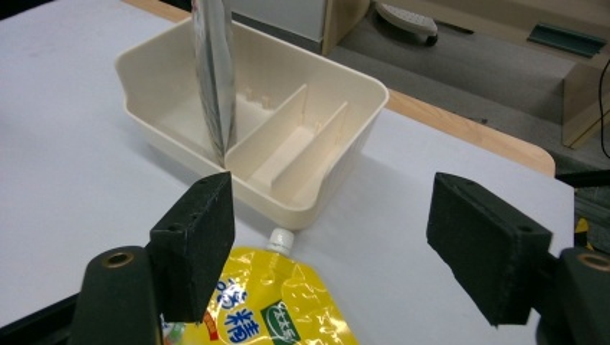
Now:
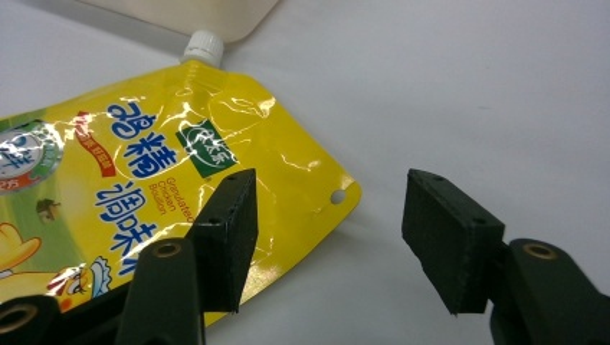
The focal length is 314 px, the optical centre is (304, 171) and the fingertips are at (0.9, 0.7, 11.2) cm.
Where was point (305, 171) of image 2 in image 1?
out of view
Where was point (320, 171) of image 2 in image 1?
out of view
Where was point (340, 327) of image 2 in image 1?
out of view
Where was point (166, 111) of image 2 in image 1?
[254, 290]
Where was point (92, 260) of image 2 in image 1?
out of view
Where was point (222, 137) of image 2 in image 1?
[290, 316]
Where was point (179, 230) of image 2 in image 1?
out of view
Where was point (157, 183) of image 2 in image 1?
out of view
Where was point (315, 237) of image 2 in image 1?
out of view
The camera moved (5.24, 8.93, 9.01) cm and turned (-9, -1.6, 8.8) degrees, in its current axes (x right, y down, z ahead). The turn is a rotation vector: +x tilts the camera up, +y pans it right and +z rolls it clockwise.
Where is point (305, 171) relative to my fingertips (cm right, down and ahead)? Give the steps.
In image 1: out of view, so can't triangulate
Depth ≈ 14.2 cm
Right of the camera = (x - centre x) * depth / focal length = (305 - 304) * 14.2 / 314 = 0.0 cm
Down from the camera = (y - centre y) * depth / focal length = (171 - 171) * 14.2 / 314 = 0.0 cm
Offset = (right, down, depth) - fingertips = (0.0, 0.0, 14.2) - (0.9, 0.7, 11.2) = (-0.9, -0.7, 3.0) cm
Would closing now pinch that exact spot? no
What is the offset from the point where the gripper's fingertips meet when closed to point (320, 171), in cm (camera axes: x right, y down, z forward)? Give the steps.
In image 1: out of view, so can't triangulate
Depth ≈ 13.9 cm
Right of the camera = (x - centre x) * depth / focal length = (320 - 304) * 13.9 / 314 = 0.7 cm
Down from the camera = (y - centre y) * depth / focal length = (171 - 171) * 13.9 / 314 = 0.0 cm
Offset = (right, down, depth) - fingertips = (0.7, 0.0, 13.9) - (0.9, 0.7, 11.2) = (-0.2, -0.7, 2.7) cm
Would closing now pinch that exact spot? no
